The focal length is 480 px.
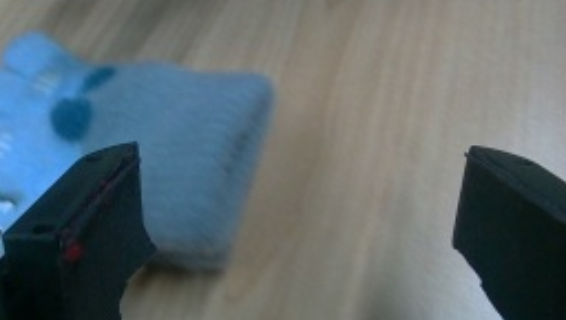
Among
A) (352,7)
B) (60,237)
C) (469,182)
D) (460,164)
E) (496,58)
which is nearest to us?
(60,237)

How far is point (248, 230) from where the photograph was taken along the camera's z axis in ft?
0.50

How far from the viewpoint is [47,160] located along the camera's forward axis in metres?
0.16

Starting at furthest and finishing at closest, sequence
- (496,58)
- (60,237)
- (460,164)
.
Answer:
1. (496,58)
2. (460,164)
3. (60,237)

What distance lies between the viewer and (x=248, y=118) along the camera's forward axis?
0.515 ft

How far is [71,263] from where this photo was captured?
68 millimetres

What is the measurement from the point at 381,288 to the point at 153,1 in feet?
0.54

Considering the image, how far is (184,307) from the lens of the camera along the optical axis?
14.2 centimetres

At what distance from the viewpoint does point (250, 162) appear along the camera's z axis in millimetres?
160

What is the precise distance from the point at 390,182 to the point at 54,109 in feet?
0.39

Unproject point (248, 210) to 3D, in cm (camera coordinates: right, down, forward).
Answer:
(-1.1, 1.7, 15.7)

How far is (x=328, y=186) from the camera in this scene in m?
0.16

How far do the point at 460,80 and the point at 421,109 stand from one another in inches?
0.77

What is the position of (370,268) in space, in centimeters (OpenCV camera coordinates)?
(2.5, 3.2, 14.3)

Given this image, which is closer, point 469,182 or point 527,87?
point 469,182

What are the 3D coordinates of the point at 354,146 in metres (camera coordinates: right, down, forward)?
(0.024, -0.004, 0.166)

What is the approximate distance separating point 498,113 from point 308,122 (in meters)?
0.06

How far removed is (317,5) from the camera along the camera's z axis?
206 mm

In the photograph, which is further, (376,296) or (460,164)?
(460,164)

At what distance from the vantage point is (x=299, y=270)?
5.69 inches

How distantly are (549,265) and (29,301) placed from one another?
0.08 m

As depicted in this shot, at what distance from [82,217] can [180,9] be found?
0.16 m

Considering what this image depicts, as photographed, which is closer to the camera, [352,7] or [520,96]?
[520,96]
